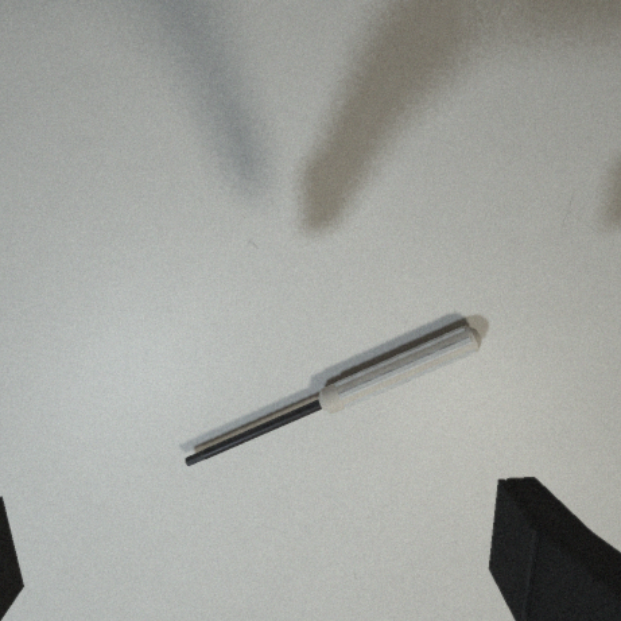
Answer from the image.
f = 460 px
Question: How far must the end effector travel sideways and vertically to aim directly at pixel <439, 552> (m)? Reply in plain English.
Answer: 0.086 m to the right and 0.121 m down to line up with pixel <439, 552>.

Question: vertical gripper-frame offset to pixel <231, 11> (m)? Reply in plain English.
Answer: Move 0.134 m up.

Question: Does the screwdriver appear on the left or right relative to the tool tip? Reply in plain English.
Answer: The answer is right.

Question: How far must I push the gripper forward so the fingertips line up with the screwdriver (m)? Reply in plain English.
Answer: Roughly 0.111 m ahead of the tips.

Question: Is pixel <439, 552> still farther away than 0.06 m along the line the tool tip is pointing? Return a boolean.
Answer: True

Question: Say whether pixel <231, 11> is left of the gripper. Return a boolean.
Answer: True

